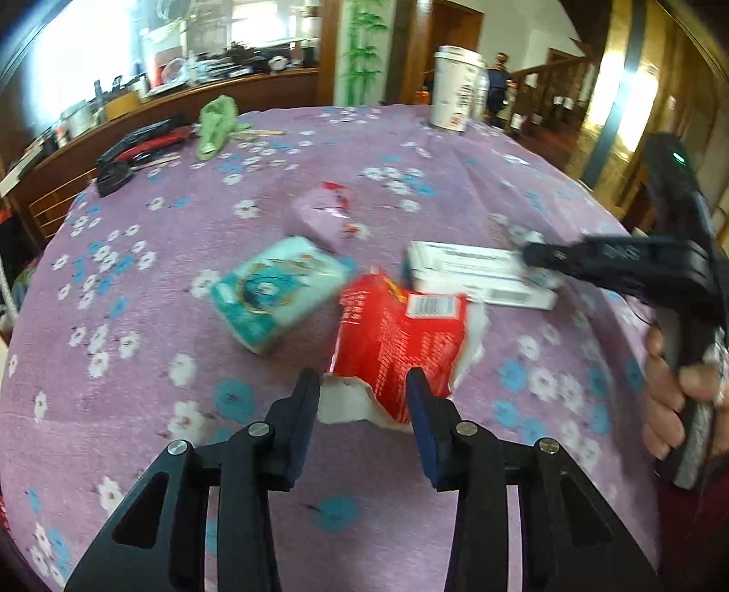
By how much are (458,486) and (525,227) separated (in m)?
0.280

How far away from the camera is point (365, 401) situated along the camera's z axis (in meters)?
0.140

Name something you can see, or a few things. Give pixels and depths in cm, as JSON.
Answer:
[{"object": "purple flowered tablecloth", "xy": [182, 255], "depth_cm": 19.6}, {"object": "torn red packet", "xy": [401, 346], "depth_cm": 13.3}, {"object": "crumpled pink-red wrapper", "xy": [328, 214], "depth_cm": 18.5}, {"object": "teal tissue pack", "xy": [278, 291], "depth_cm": 15.6}, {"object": "green cloth", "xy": [216, 123], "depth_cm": 33.5}, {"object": "box", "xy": [478, 273], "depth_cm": 18.9}]

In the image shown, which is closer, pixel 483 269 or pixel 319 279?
pixel 319 279

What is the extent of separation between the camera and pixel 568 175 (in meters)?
1.461

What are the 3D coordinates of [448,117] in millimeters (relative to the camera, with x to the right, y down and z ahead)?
(164, -358, 435)

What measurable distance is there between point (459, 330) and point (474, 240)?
0.136m

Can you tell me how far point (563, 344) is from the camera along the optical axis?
17.2 cm

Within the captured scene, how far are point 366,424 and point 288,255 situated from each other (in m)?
0.114

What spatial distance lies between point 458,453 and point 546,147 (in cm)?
317.3

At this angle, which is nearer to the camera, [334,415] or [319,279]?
[334,415]

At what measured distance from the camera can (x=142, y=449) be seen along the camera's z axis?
0.342ft

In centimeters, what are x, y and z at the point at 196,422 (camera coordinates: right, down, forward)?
(-9.0, 6.5, 12.2)

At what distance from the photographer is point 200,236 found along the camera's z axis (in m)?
0.212

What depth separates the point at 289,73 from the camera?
51.2 cm

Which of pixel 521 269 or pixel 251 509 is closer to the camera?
pixel 251 509

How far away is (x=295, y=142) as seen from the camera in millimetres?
359

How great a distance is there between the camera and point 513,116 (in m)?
2.359
